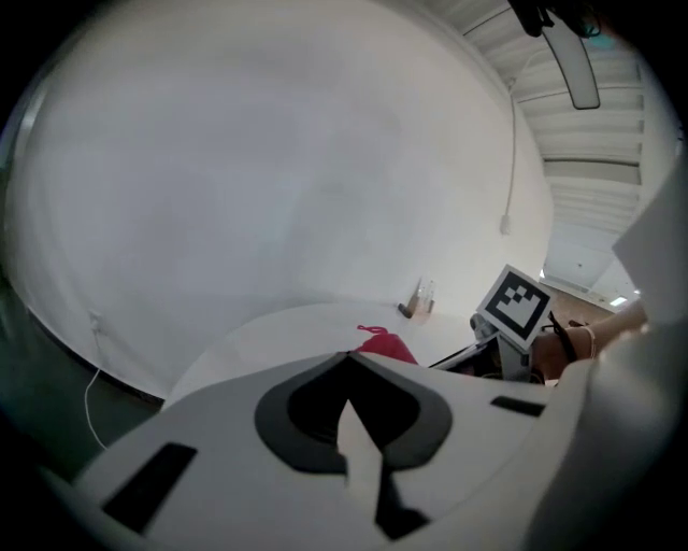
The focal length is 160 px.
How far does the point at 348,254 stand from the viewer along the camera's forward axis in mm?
446

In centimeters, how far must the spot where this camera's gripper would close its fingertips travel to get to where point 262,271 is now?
35.3

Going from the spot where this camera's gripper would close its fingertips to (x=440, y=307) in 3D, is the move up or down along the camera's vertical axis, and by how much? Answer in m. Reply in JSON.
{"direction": "down", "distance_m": 0.080}

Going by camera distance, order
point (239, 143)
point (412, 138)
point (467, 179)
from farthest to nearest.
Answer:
1. point (467, 179)
2. point (412, 138)
3. point (239, 143)

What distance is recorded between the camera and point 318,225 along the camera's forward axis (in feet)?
1.302

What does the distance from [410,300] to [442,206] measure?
362 mm

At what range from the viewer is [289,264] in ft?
1.317

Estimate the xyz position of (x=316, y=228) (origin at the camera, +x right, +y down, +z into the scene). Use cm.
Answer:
(-7.2, -12.1, 39.8)

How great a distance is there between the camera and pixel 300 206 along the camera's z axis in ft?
1.208

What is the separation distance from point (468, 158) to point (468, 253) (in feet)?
1.296

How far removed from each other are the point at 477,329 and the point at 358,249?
0.346 meters

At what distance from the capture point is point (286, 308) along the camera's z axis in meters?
0.429

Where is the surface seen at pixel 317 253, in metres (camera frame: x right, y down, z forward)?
(-0.072, -0.060, 0.417)

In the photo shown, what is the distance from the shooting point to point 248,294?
0.384 meters

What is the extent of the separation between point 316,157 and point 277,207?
154 mm

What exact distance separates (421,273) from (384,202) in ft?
0.937

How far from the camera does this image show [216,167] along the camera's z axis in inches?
10.68

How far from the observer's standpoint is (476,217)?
56.6 cm

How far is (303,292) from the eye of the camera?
43.5 centimetres

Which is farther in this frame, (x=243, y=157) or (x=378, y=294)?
(x=378, y=294)

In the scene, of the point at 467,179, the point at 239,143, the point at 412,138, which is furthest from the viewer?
the point at 467,179

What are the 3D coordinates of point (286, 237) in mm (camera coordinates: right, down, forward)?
(-144, -96, 380)

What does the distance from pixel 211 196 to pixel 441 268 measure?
2.467 ft

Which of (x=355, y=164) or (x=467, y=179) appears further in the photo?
(x=467, y=179)

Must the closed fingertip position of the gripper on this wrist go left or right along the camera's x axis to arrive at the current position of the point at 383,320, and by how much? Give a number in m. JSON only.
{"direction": "right", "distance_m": 0.100}

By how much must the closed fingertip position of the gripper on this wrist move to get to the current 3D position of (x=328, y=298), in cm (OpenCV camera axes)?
(-5.6, 1.1, 35.4)

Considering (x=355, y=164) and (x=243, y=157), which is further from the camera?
(x=355, y=164)
